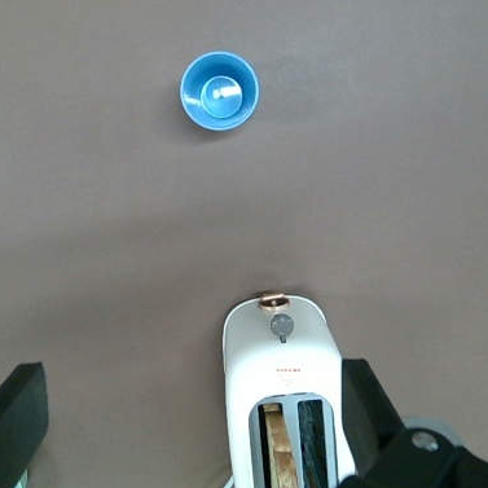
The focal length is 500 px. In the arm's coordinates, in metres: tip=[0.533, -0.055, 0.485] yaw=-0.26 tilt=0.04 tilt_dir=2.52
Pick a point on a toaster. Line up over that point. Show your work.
Toaster: at (281, 394)
Going straight down, the gripper lands at: (230, 195)
Gap right in the picture ≈ 0.054 m
Gap up in the picture ≈ -0.191 m
Picture right, in the arm's axes = (cos(yaw), sin(yaw)) = (cos(-0.26), sin(-0.26)) = (0.966, -0.257)
Picture up, in the arm's axes = (-sin(yaw), cos(yaw)) = (0.257, 0.966)
Move = gap right × picture right + gap up × picture up = 0.054 × (0.966, -0.257) + (-0.191) × (0.257, 0.966) = (0.003, -0.198) m
Target = tip + move = (0.533, -0.055) + (0.003, -0.198) = (0.536, -0.253) m
Length of the move = √(0.003² + (-0.198)²) = 0.198 m
Lined up before the move (within 0.02 m)? 0.198 ≥ 0.02, so no
